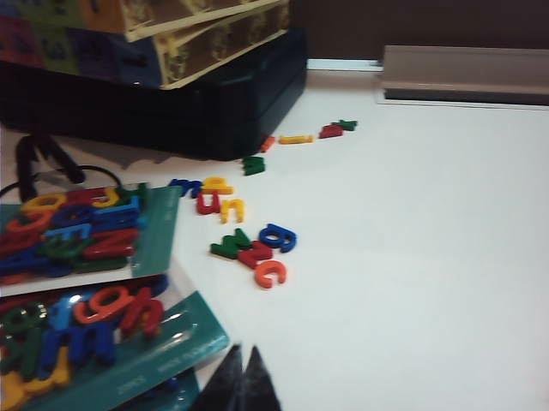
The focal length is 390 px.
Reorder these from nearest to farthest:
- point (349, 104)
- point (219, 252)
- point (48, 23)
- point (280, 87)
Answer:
point (219, 252), point (48, 23), point (280, 87), point (349, 104)

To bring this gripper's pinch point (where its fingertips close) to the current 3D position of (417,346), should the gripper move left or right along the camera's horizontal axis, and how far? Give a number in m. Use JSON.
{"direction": "right", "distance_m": 0.092}

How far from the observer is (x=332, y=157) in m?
0.436

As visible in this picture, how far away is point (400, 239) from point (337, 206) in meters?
0.065

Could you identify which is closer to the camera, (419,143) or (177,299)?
(177,299)

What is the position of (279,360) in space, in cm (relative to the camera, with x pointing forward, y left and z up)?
(23.3, 0.2, -9.2)

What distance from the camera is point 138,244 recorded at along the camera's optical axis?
27.4 cm

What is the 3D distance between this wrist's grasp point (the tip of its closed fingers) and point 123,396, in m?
0.142

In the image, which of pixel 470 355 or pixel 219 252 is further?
pixel 219 252

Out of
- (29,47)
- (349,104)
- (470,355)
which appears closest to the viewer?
(470,355)

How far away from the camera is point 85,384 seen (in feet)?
0.672

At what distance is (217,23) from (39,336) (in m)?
0.320

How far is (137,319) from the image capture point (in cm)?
23.1

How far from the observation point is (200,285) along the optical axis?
0.282 m

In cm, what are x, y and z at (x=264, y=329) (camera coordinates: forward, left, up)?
(25.1, 1.1, -7.9)

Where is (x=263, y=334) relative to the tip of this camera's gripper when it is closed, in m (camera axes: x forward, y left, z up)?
(0.153, 0.002, -0.044)

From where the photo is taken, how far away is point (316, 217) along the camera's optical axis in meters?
0.347

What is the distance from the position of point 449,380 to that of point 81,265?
0.768 ft

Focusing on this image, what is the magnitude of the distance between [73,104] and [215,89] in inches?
7.15

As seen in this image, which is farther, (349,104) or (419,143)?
(349,104)

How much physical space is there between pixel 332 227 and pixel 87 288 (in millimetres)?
191

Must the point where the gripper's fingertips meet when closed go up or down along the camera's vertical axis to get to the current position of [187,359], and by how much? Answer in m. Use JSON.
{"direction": "down", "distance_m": 0.048}

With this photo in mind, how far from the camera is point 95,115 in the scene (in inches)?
17.50

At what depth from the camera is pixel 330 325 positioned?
0.828 feet

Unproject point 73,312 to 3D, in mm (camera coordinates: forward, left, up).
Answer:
(234, 125, -64)

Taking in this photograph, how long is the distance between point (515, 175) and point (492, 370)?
0.242 m

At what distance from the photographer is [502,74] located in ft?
1.985
